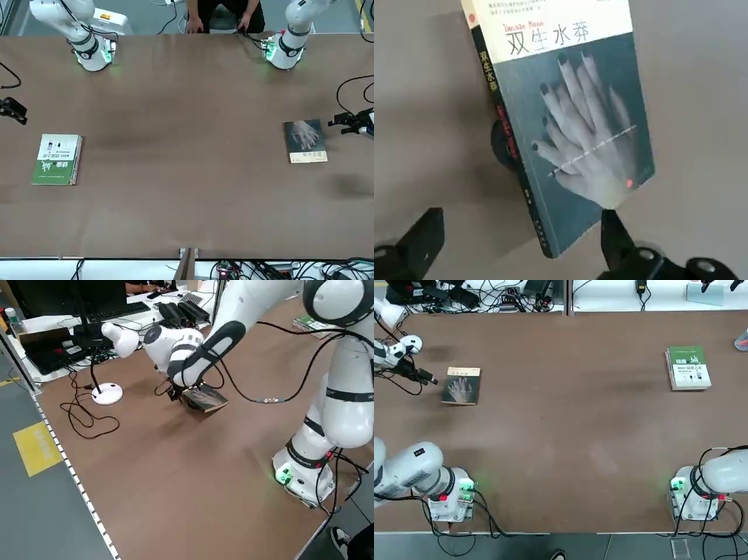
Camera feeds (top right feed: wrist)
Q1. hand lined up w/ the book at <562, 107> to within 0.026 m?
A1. Nope

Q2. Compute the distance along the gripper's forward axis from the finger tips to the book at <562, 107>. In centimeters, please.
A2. 8.4

